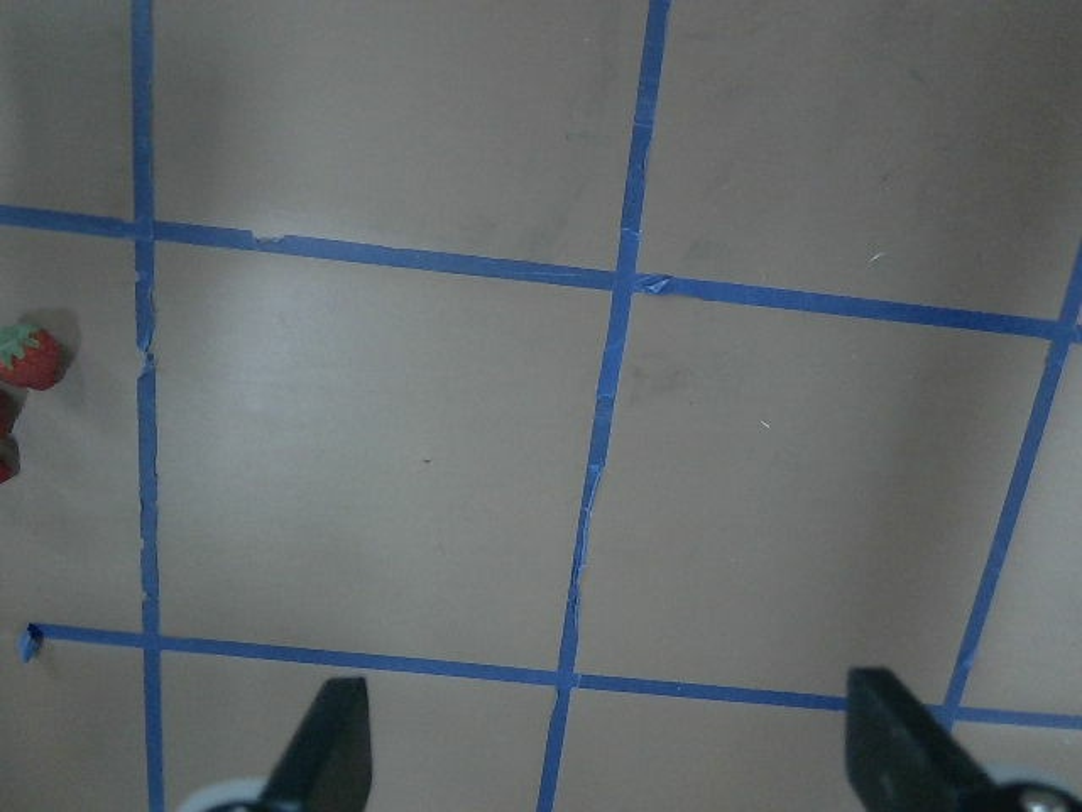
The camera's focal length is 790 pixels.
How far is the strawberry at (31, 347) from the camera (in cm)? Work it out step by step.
Actual size ~ 3.1 cm
Opposite edges: (31, 325), (31, 388)
Apparent size = 388 - 325 = 63 px
Depth = focal length * actual size / apparent size = 790 * 3.1 / 63 = 38.9 cm
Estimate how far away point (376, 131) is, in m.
0.380
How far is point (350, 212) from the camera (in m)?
0.391
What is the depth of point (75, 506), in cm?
43.1
